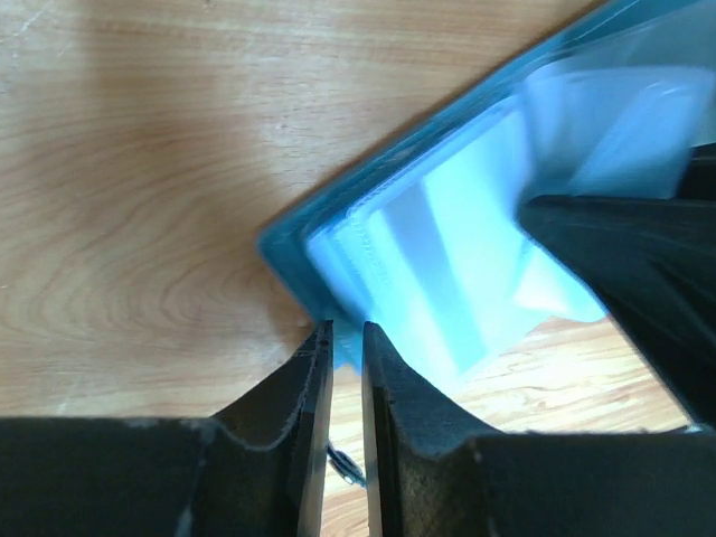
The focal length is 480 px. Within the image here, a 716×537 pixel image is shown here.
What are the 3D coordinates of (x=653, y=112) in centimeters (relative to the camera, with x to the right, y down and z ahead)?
(8.7, -4.6, 14.3)

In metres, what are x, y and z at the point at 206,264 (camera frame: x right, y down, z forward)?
(-0.040, -0.001, 0.127)

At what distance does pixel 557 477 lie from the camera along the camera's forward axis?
31 mm

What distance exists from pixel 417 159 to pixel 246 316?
0.217ft

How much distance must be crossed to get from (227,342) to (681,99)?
0.499 feet

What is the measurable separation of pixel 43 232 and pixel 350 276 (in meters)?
0.078

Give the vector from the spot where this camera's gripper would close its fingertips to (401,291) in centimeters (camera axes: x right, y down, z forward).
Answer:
(1.7, -1.2, 0.6)

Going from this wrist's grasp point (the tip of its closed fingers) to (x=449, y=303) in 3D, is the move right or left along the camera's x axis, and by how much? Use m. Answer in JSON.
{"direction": "right", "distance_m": 0.035}

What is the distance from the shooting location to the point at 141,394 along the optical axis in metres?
0.140

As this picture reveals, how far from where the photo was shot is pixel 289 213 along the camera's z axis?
0.129 meters

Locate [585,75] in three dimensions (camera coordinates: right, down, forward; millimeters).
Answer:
(65, -55, 139)

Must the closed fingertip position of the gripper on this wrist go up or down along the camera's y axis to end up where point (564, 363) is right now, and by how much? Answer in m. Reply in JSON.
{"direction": "down", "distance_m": 0.026}

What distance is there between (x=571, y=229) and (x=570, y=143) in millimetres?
30

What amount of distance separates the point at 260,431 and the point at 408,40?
3.75 inches

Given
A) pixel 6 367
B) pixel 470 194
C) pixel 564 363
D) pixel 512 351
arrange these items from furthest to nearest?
pixel 564 363, pixel 512 351, pixel 470 194, pixel 6 367

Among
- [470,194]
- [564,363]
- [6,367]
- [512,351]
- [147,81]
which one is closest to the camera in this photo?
[147,81]

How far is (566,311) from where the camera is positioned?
0.586ft

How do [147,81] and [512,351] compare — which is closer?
[147,81]

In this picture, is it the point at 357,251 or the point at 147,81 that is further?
the point at 357,251

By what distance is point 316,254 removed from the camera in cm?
13.6

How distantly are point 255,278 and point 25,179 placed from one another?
58 mm

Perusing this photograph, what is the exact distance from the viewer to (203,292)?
0.428 ft

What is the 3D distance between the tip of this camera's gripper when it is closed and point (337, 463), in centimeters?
8.1

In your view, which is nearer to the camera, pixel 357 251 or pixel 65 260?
pixel 65 260

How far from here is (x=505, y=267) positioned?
16.8 cm

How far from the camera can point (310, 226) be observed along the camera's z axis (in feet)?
0.436

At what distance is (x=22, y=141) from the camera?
0.312 ft
